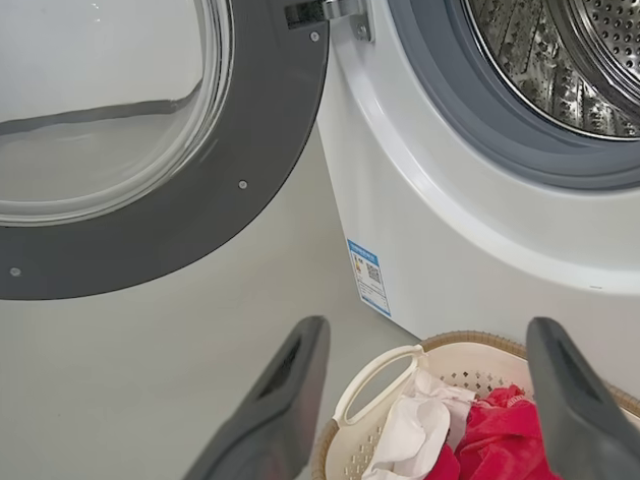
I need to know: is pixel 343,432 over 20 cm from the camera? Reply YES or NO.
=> YES
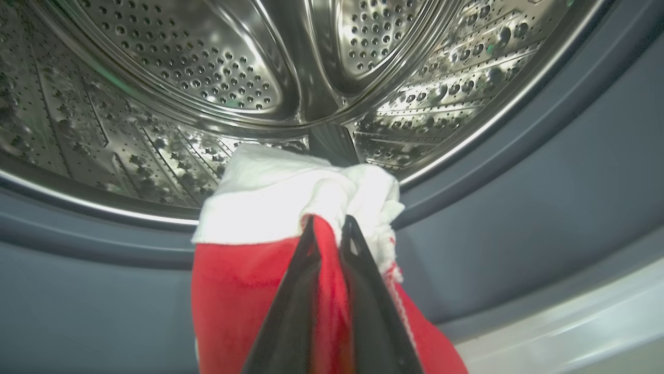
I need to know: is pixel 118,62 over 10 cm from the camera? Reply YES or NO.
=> YES
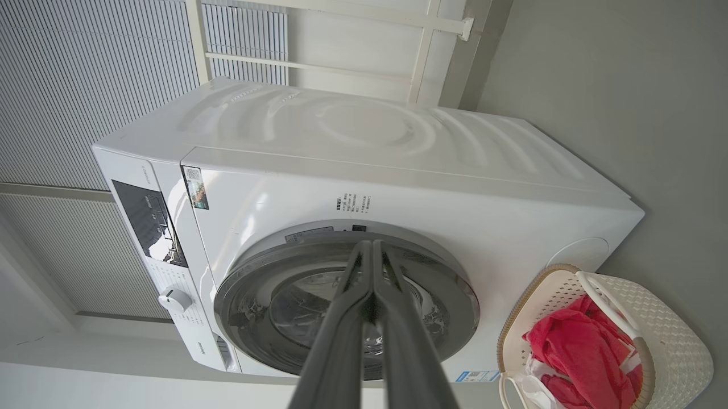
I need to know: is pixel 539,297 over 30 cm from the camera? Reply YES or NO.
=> YES
